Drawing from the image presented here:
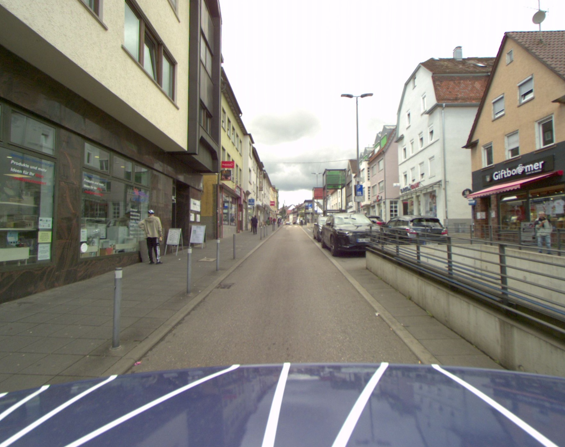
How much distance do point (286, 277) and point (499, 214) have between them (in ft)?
51.4

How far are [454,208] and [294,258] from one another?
17715 millimetres

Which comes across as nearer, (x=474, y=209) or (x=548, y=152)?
(x=548, y=152)

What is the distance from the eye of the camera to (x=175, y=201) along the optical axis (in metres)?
13.6

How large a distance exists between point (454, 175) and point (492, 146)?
5617 mm

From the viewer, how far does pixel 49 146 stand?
5804 mm

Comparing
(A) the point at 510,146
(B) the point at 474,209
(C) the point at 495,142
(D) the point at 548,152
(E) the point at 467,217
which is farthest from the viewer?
(E) the point at 467,217

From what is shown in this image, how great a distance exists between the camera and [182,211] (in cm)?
1361

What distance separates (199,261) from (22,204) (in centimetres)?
543

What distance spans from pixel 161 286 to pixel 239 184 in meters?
19.7

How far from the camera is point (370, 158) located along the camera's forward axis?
4634 centimetres

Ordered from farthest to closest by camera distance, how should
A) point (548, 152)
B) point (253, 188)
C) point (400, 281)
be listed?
point (253, 188), point (548, 152), point (400, 281)

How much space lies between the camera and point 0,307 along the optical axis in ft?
16.0

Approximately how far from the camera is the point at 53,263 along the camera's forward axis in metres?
5.89

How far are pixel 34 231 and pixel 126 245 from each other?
12.0 feet

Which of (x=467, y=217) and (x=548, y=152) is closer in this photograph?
(x=548, y=152)

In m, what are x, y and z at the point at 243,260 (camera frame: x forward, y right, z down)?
(11.07, -1.46, 1.42)

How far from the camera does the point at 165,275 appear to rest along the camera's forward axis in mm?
8148

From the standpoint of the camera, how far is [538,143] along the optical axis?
1404 centimetres

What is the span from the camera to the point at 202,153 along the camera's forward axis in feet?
41.7

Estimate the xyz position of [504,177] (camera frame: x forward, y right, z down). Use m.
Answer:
(16.22, 12.67, -2.64)

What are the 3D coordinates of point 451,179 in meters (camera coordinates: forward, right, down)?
(22.97, 13.66, -3.49)
